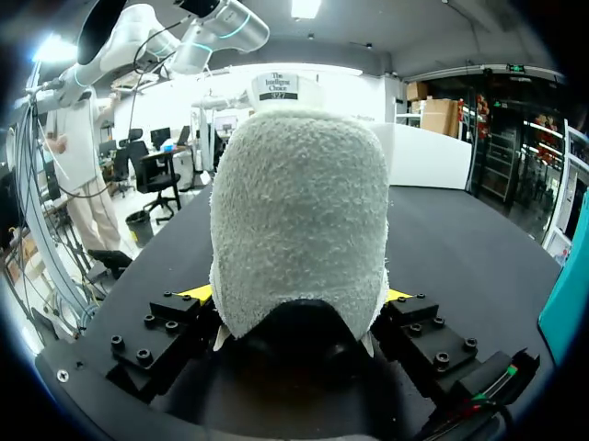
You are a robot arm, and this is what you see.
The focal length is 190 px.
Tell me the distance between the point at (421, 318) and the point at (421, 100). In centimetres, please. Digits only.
489.7
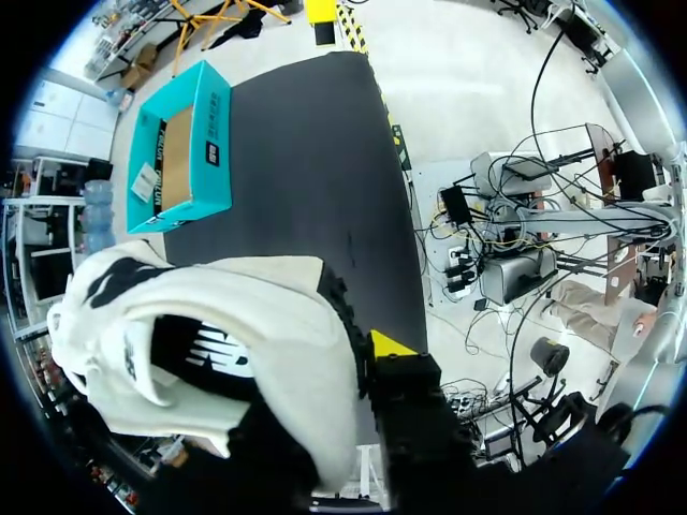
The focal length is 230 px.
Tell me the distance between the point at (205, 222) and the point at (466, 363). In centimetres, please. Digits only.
165.6
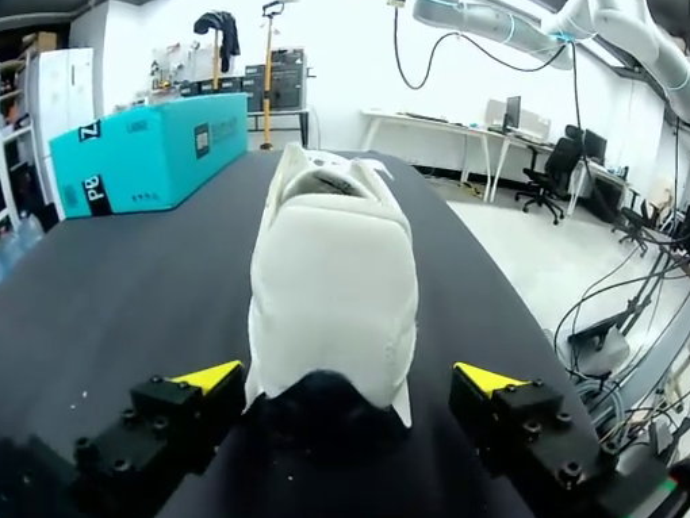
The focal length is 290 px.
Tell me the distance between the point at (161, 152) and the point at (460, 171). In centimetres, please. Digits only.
344.7
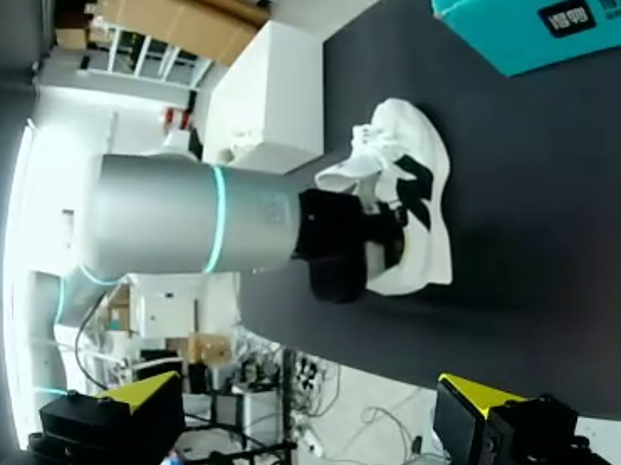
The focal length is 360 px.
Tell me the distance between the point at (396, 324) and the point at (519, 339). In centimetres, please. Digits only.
20.0
